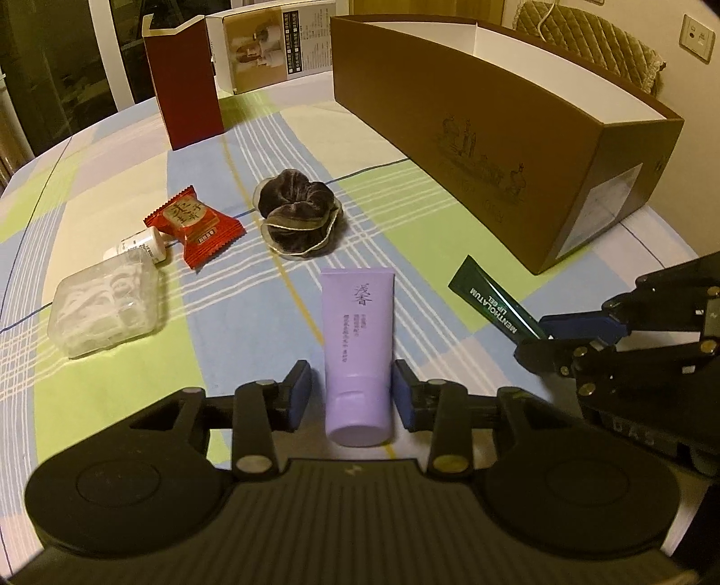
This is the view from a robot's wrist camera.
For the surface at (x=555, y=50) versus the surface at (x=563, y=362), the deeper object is the surface at (x=555, y=50).
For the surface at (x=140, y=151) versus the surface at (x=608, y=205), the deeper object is the surface at (x=140, y=151).
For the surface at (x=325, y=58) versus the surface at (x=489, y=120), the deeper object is the surface at (x=325, y=58).
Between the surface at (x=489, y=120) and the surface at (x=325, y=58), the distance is 402 millimeters.
